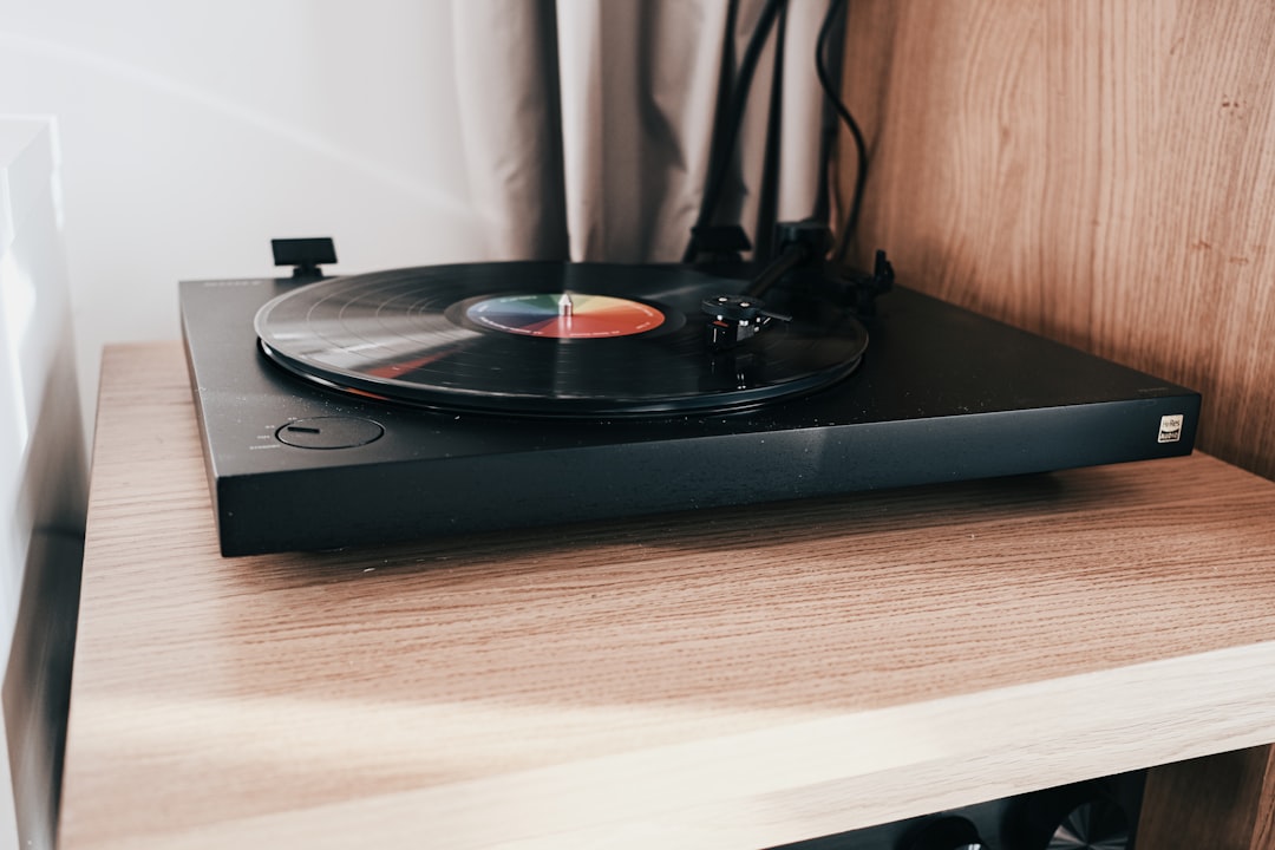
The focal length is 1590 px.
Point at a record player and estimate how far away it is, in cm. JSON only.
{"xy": [616, 397], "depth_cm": 69.6}
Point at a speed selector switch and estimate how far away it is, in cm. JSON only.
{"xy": [329, 432], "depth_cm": 67.1}
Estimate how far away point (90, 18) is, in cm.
108.4
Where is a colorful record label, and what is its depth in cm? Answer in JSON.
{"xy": [564, 315], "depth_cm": 83.5}
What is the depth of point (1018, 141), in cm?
102.3
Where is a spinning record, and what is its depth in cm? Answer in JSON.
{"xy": [553, 339], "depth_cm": 79.0}
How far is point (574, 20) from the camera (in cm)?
108.3
